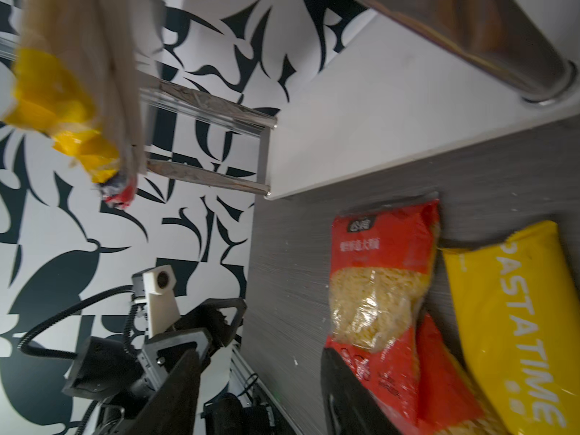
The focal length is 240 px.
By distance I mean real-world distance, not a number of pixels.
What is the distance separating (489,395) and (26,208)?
0.952 m

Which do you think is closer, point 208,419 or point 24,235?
point 208,419

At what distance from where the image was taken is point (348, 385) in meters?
0.072

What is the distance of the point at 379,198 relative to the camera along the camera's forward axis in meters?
0.393

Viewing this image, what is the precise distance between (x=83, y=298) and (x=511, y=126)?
0.902 meters

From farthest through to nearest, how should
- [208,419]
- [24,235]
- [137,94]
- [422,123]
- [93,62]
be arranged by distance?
1. [24,235]
2. [208,419]
3. [422,123]
4. [137,94]
5. [93,62]

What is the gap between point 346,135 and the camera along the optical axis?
0.376 m

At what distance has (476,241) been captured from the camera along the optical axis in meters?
0.276

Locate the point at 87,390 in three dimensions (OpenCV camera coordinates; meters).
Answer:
(-0.245, 0.195, 0.266)

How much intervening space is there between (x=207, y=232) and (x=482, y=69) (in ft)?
2.549

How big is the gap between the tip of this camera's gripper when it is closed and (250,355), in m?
0.709

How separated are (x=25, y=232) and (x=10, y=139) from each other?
234mm

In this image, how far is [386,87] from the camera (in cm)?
32.1

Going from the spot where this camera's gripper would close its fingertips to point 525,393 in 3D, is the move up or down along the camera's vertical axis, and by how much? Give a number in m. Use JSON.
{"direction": "down", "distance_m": 0.075}

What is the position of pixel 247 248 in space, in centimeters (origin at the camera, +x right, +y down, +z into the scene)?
(-16.4, 10.9, 88.9)

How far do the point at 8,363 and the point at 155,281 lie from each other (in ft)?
2.132

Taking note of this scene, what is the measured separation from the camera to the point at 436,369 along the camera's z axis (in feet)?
0.829

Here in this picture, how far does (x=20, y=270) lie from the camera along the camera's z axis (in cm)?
55.9

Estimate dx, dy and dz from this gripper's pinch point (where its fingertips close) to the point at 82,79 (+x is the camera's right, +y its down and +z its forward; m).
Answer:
(-0.098, -0.119, 0.022)

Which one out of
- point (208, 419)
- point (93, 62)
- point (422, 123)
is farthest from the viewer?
point (208, 419)

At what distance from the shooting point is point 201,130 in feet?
2.729

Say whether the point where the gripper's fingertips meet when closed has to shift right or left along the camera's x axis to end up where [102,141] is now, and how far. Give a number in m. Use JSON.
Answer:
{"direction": "left", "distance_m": 0.127}

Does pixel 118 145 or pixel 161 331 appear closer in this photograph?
pixel 118 145

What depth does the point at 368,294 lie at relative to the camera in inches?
12.65

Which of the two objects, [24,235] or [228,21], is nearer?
[228,21]

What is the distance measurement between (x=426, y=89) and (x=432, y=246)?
15.5cm

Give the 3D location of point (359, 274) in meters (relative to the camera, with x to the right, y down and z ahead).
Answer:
(0.091, 0.072, 0.339)
